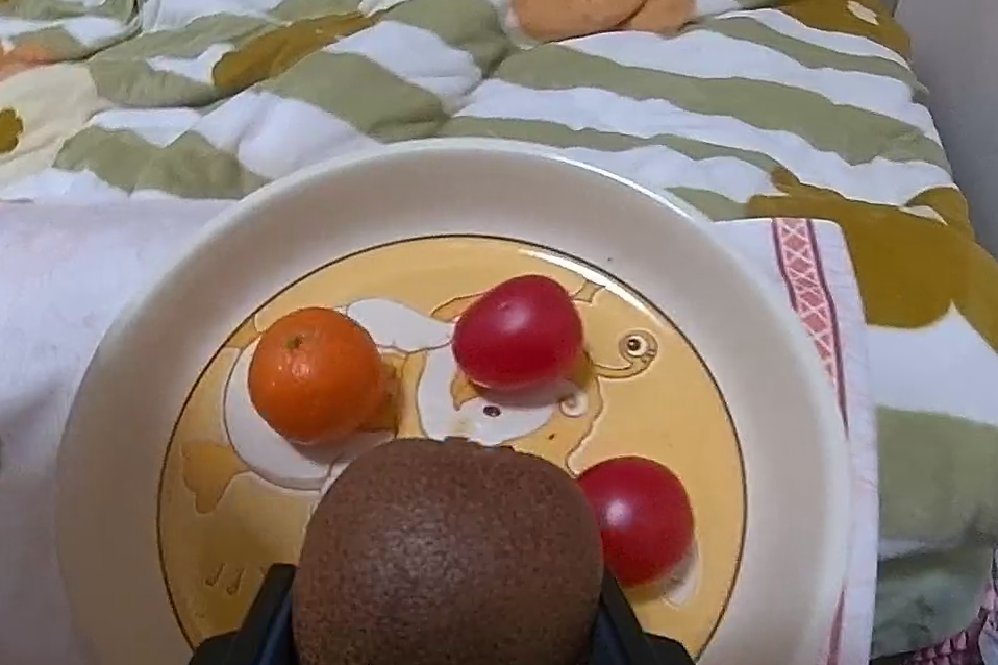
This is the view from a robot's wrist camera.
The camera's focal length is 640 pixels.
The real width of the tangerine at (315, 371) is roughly 3.4 cm.
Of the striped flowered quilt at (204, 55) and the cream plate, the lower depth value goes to the cream plate.
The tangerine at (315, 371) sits 15.5 cm from the camera.
